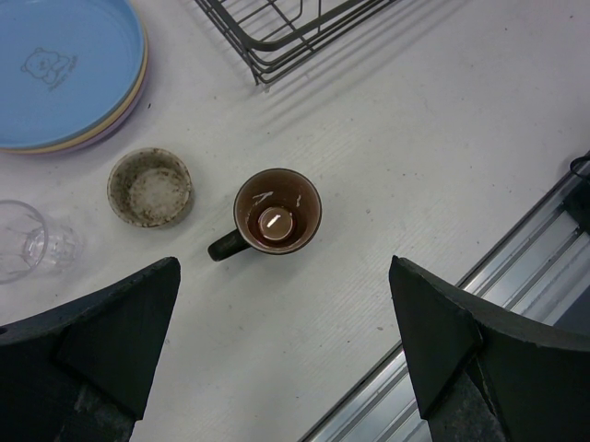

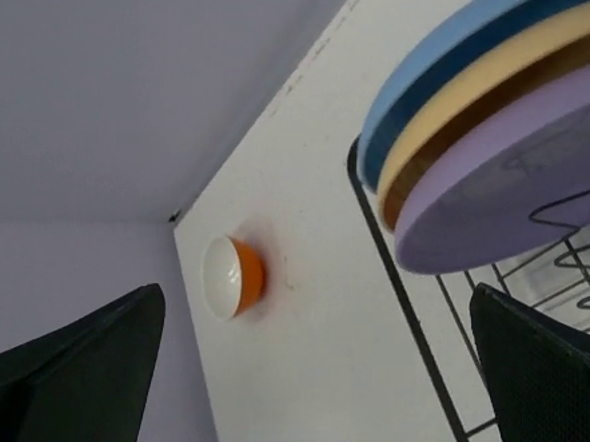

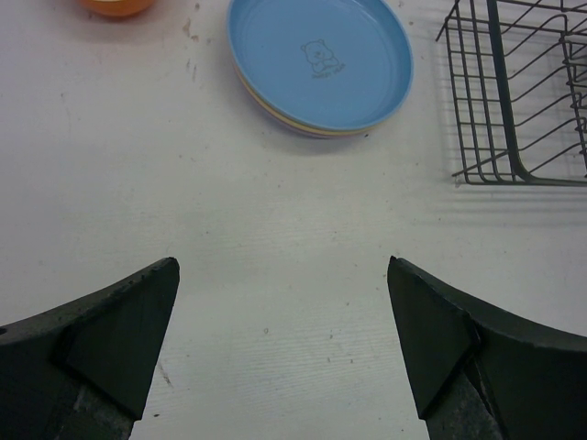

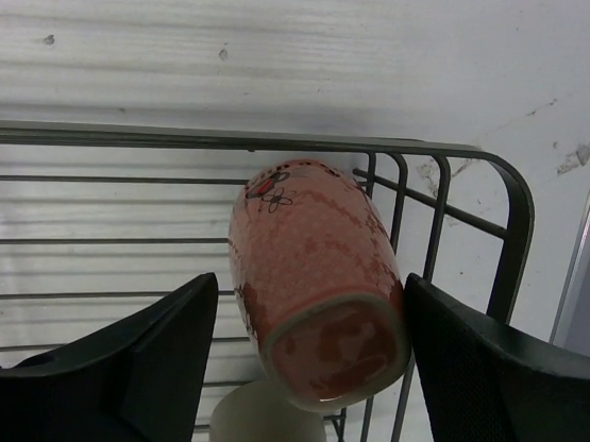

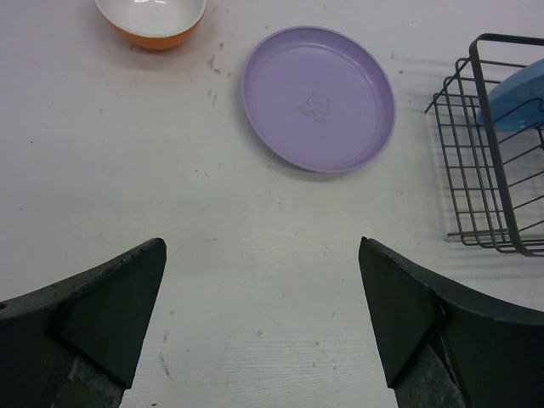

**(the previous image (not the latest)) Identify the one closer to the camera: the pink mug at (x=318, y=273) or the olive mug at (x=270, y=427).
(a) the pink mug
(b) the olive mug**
a

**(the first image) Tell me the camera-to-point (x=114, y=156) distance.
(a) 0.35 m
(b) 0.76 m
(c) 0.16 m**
a

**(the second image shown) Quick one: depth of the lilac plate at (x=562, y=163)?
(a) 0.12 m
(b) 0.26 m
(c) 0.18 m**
b

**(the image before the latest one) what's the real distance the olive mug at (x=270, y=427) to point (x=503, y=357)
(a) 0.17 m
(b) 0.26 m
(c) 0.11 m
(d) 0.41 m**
a

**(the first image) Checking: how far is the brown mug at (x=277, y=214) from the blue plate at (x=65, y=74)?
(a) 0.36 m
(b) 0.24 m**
b

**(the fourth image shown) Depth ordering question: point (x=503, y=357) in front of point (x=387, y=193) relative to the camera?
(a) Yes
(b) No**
a

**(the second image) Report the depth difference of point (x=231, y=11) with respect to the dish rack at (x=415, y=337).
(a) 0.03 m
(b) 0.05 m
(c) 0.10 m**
c

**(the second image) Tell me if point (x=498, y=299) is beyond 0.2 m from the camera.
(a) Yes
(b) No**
b

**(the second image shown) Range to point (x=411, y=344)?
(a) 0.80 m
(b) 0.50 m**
b

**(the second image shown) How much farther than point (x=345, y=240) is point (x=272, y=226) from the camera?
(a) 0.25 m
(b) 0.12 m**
b

